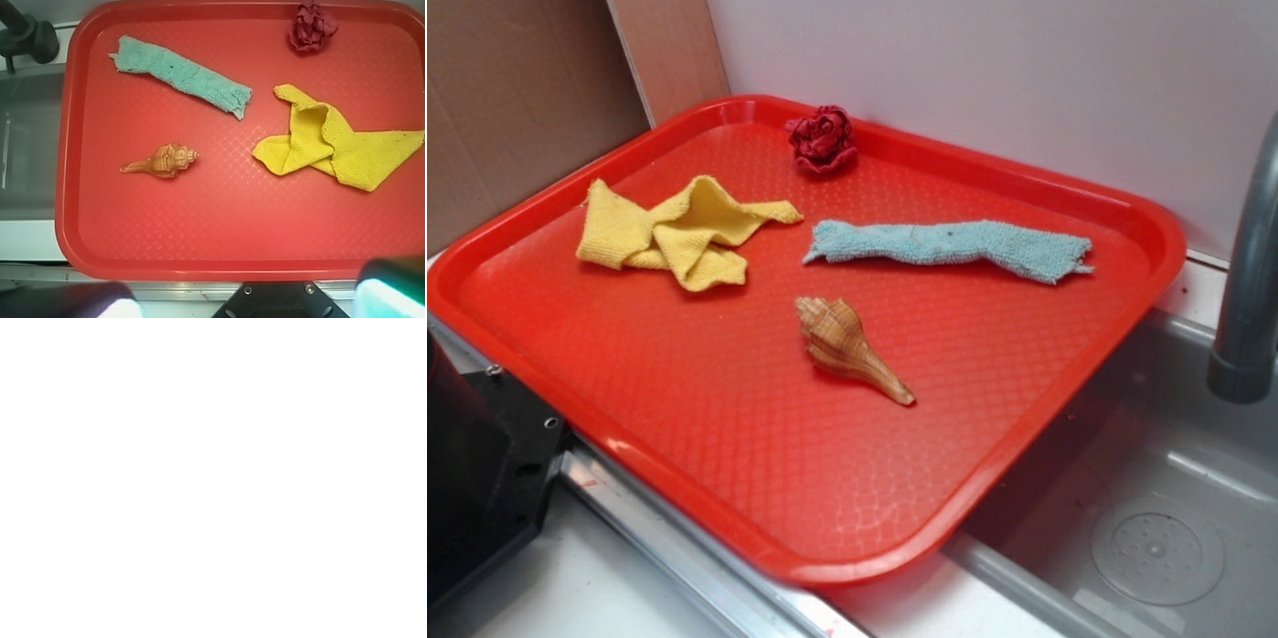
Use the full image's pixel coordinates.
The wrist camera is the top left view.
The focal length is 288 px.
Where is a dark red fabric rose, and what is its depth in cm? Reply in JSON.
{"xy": [312, 26], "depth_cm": 30.8}
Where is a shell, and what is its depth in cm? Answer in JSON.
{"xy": [165, 162], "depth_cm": 27.8}
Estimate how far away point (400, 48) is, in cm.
32.1
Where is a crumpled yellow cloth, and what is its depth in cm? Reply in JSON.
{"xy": [336, 143], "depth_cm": 28.2}
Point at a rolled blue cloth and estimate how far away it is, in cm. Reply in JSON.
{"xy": [180, 73], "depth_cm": 30.0}
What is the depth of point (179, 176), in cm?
30.0
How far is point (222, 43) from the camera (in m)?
0.320
